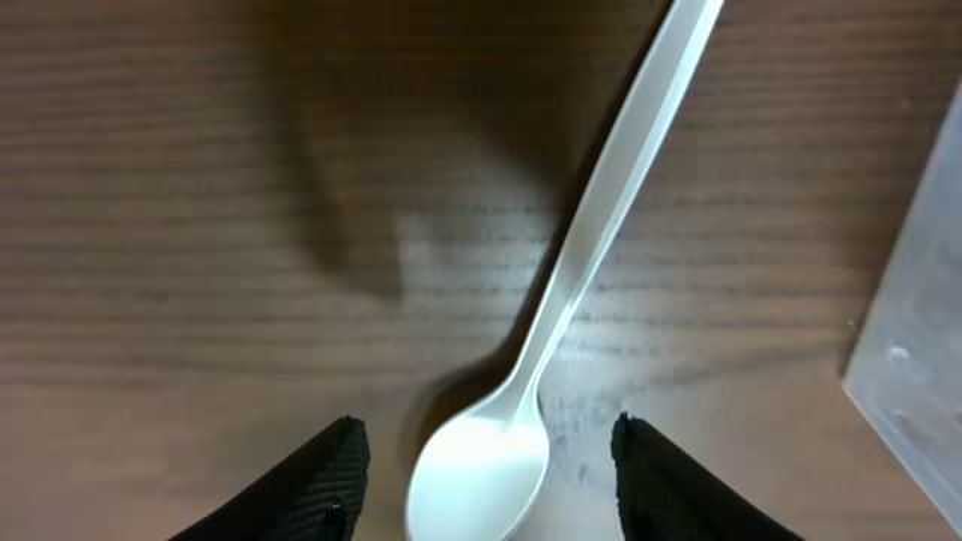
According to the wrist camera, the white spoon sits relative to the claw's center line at 4.0 centimetres down.
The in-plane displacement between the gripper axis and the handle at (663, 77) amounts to 3.6 centimetres right and 6.4 centimetres up.
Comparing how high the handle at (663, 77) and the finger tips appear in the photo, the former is higher.
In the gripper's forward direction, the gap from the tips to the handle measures 3.3 centimetres.
